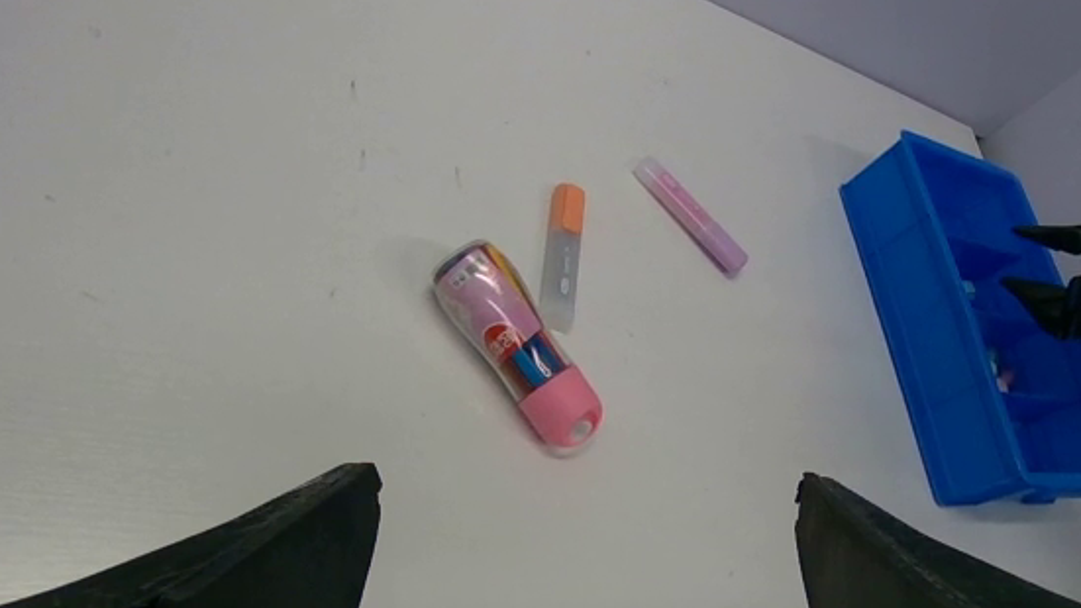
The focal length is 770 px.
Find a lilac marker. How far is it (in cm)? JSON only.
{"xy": [664, 187], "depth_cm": 61.5}
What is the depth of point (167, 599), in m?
0.082
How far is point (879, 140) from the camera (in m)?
0.860
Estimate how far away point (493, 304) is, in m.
0.447
